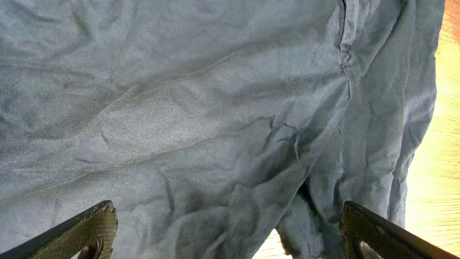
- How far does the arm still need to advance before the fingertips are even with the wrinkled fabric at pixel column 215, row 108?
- 5.5 inches
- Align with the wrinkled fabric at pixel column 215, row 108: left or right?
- left
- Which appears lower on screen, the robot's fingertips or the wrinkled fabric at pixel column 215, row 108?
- the robot's fingertips
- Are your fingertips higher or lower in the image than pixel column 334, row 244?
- higher
